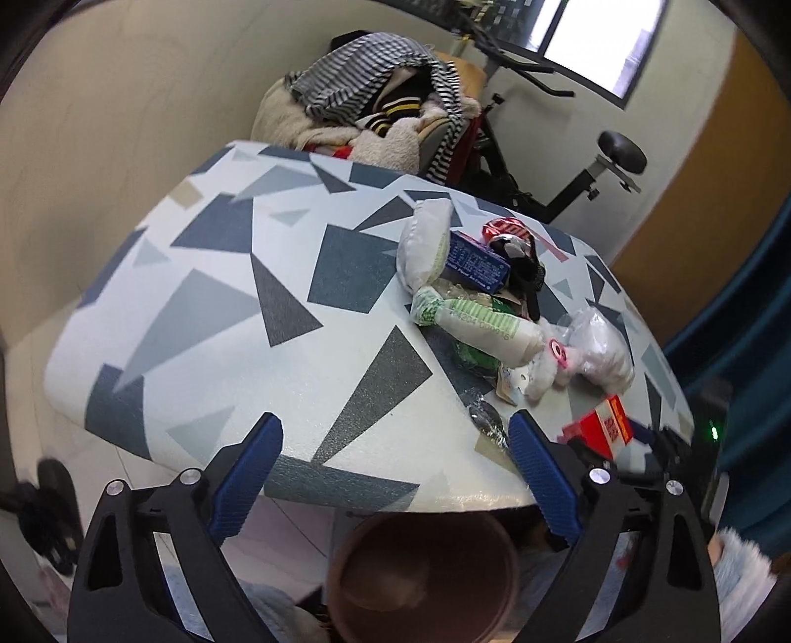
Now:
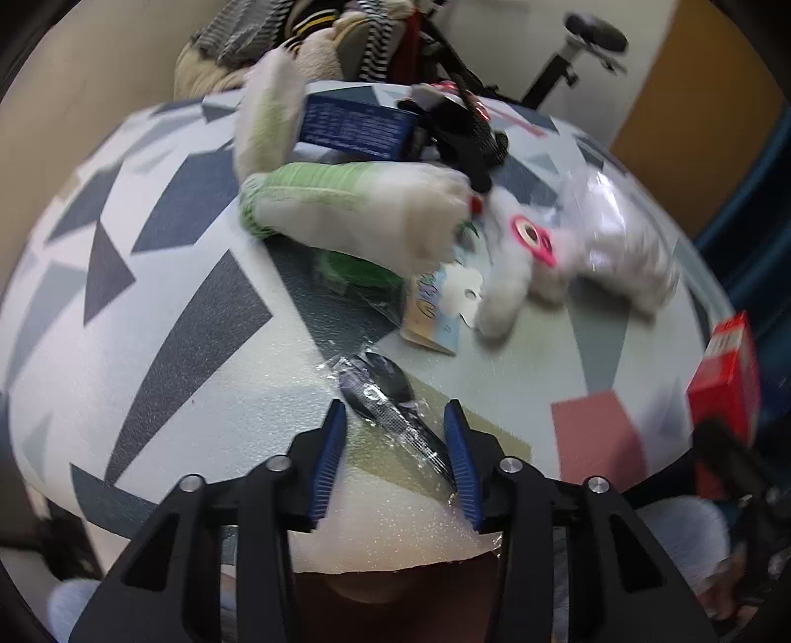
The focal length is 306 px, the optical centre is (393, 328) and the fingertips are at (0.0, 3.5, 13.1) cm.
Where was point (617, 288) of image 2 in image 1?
[596, 381]
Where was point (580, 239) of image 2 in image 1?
[580, 354]
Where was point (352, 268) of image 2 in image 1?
[481, 358]
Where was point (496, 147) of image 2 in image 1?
[539, 280]
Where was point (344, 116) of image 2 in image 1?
[468, 255]
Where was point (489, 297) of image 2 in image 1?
[537, 381]
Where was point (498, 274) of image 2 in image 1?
[542, 370]
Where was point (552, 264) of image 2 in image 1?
[565, 367]
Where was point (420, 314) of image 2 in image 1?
[505, 384]
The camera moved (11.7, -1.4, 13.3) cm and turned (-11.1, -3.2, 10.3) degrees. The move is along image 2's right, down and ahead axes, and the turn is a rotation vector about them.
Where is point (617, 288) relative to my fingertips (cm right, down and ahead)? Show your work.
Match in image 1: (596, 381)
Lens distortion: too large to triangulate
Estimated depth ≈ 16.9 cm
Right of the camera ≈ 15.6 cm
Down from the camera ≈ -2.8 cm
Offset = (right, down, depth) - fingertips = (15.6, -2.8, 16.9) - (0.0, 3.5, 13.1) = (15.6, -6.3, 3.8) cm
Is that point where the fingertips would close? no
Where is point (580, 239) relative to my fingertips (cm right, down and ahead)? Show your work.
Match in image 1: (580, 354)
Lens distortion: too large to triangulate
Estimated depth ≈ 15.3 cm
Right of the camera ≈ 11.2 cm
Down from the camera ≈ -5.4 cm
Offset = (right, down, depth) - fingertips = (11.2, -5.4, 15.3) - (0.0, 3.5, 13.1) = (11.2, -8.9, 2.2) cm
Is that point where the fingertips would close? no
